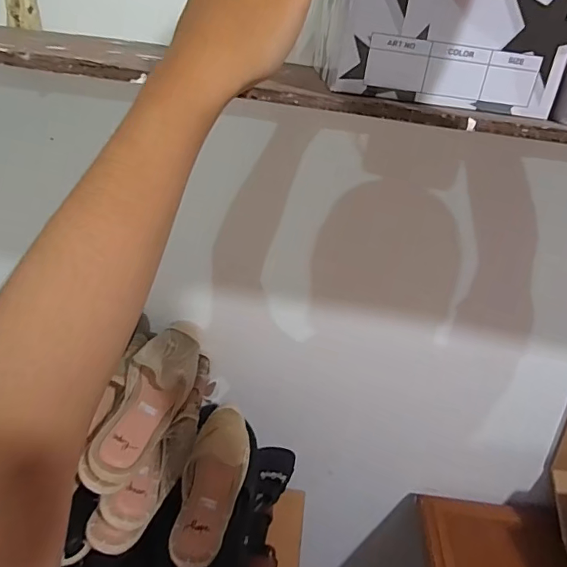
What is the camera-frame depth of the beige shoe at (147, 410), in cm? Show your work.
Opposite edges: (184, 328), (94, 492)
True span parallel to the image plane ~ 26.2 cm
Span in the image = sqrt((184 - 94)**2 + (492 - 328)**2) = 187 px
Focal length ~ 460 px
Distance from the camera = focal length * true span / span in the image = 460 * 26.2 / 187 = 64.4 cm
